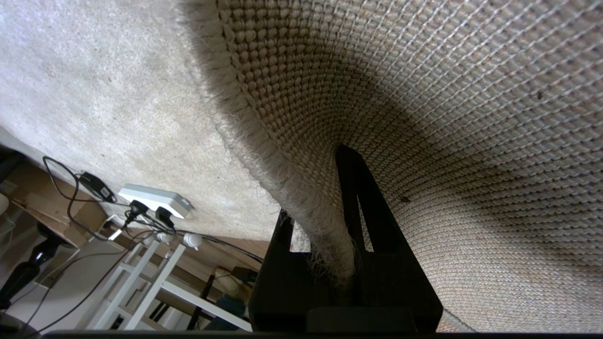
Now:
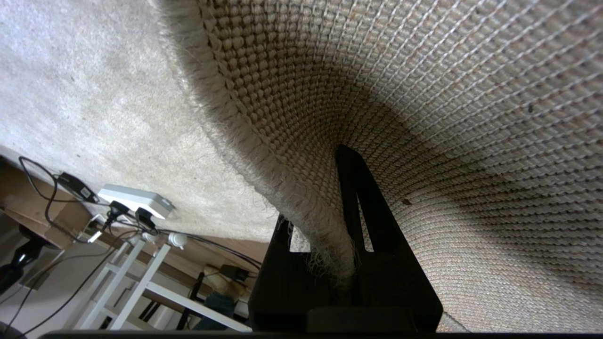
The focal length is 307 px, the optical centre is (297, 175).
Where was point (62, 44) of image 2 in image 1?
[105, 47]
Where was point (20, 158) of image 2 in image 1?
[44, 158]
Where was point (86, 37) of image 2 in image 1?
[130, 40]
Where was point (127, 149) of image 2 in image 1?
[153, 148]
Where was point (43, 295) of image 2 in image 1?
[58, 294]
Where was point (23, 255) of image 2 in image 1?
[40, 253]
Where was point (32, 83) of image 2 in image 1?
[69, 83]
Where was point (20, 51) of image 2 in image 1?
[63, 53]
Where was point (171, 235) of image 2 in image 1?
[186, 236]
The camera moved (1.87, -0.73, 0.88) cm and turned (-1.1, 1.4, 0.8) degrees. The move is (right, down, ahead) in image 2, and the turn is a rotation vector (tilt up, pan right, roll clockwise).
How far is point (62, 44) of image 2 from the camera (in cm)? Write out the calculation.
Match in image 1: (105, 47)
Lens distortion: small
Without the rotation = (105, 47) rotated by (1.1, -1.4, -0.8) degrees = (91, 41)
Shift in x = 91 - 62 = 29 px
Pixels from centre = 91 - 297 = -206 px
Depth = (focal length * move right - pixels from centre * move ahead) / shift = (307 * 1.87 - (-206) * 0.88) / 29 = (574.09 - (-181.28)) / 29 = 755.37 / 29 = 26.0 cm
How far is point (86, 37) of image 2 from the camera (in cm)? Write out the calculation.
Match in image 1: (130, 40)
Lens distortion: small
Without the rotation = (130, 40) rotated by (1.1, -1.4, -0.8) degrees = (117, 33)
Shift in x = 117 - 86 = 31 px
Pixels from centre = 117 - 297 = -180 px
Depth = (focal length * move right - pixels from centre * move ahead) / shift = (307 * 1.87 - (-180) * 0.88) / 31 = (574.09 - (-158.4)) / 31 = 732.49 / 31 = 23.6 cm
